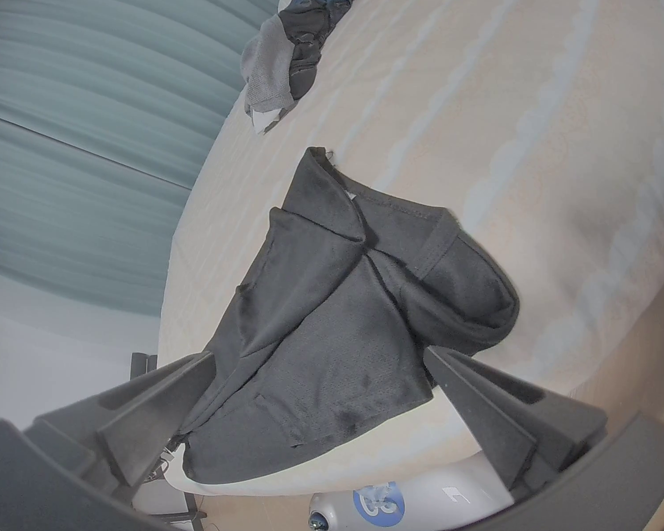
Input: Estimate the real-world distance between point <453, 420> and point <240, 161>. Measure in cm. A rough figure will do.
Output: 58 centimetres
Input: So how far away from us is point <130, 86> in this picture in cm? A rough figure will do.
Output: 81 centimetres
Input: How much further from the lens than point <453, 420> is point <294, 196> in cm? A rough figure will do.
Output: 13 centimetres
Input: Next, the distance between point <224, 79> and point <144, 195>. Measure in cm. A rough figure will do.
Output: 101 centimetres
